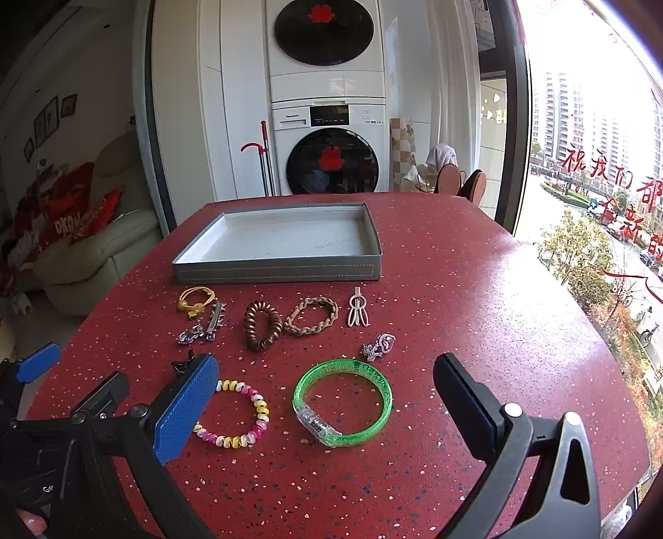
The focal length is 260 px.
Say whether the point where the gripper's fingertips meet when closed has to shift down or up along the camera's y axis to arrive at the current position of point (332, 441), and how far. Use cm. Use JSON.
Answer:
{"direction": "down", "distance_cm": 7.1}

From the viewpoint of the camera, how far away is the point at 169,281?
0.354m

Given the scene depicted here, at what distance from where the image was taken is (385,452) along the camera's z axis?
14.8 cm

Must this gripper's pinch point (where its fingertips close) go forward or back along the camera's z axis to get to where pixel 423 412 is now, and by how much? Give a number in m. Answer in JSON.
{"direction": "forward", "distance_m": 0.041}

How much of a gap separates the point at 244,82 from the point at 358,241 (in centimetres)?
125.0

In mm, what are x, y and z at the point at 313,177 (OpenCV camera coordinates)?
(-59, -572, 1296)

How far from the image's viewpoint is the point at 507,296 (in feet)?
0.895

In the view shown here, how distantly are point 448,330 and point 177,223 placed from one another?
4.305 ft

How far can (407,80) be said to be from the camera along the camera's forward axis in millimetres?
1070

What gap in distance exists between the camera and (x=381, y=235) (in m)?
0.429

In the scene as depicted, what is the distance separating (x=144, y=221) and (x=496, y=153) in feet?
6.513

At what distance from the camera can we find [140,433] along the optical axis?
5.0 cm

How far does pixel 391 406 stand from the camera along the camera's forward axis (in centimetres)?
17.9

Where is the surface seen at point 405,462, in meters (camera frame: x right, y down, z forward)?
(0.057, 0.125, 0.140)

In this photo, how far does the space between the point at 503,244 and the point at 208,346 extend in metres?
0.495

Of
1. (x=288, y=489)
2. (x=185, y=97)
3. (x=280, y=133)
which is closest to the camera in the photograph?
(x=288, y=489)

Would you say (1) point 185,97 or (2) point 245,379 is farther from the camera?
(1) point 185,97

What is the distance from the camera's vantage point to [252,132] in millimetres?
1161

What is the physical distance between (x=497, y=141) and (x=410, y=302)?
1.468m

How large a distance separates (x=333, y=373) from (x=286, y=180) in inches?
51.04

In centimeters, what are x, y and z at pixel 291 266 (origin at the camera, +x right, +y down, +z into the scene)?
(-4.0, -2.1, 31.3)

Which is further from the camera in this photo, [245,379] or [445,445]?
[245,379]

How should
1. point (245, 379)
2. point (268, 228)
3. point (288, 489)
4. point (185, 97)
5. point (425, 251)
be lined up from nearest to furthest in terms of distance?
1. point (288, 489)
2. point (245, 379)
3. point (425, 251)
4. point (268, 228)
5. point (185, 97)

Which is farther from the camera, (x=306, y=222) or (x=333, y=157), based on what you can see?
(x=333, y=157)

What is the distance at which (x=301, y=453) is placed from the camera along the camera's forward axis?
15.2 centimetres

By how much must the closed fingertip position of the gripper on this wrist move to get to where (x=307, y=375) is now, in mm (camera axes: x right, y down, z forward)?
(-14, 36, 64)

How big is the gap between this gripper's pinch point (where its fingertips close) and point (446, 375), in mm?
62
